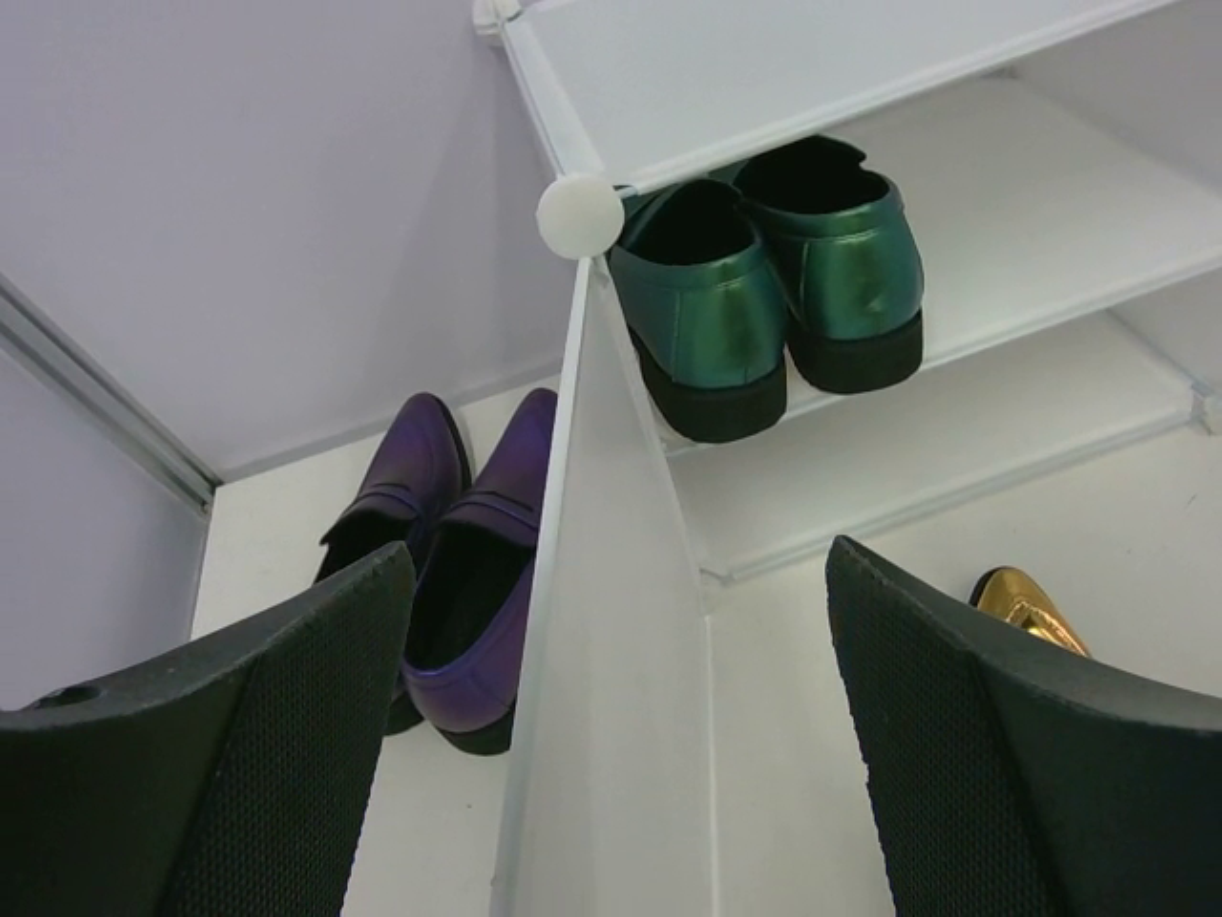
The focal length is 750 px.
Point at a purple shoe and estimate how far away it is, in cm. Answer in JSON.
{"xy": [472, 597], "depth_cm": 52.6}
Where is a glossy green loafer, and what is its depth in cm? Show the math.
Location: (829, 218)
Endpoints: (786, 282), (913, 241)
Size in pixels = √((913 - 786)² + (282 - 241)²) = 133 px
Physical size ≈ 6.9 cm
Distance = focal length · physical size / size in pixels = 750 · 6.9 / 133 = 38.9 cm
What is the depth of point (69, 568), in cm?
59.5
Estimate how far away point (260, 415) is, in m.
0.73
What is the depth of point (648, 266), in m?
0.40
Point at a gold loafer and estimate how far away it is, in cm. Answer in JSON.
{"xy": [1007, 593], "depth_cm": 45.4}
